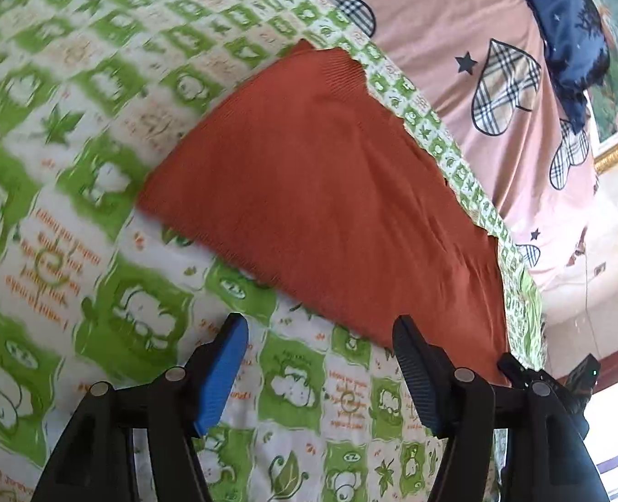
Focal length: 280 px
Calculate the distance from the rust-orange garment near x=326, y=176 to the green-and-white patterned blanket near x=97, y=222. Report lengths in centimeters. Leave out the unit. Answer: 14.5
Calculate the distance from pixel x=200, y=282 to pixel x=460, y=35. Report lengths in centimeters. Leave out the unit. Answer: 52.3
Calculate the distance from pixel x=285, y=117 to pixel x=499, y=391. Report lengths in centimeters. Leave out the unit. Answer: 19.1
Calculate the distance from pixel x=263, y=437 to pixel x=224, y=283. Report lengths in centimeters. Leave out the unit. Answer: 7.2
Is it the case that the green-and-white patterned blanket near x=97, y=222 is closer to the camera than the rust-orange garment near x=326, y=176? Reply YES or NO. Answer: YES
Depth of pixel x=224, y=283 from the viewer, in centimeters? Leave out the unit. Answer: 12.3
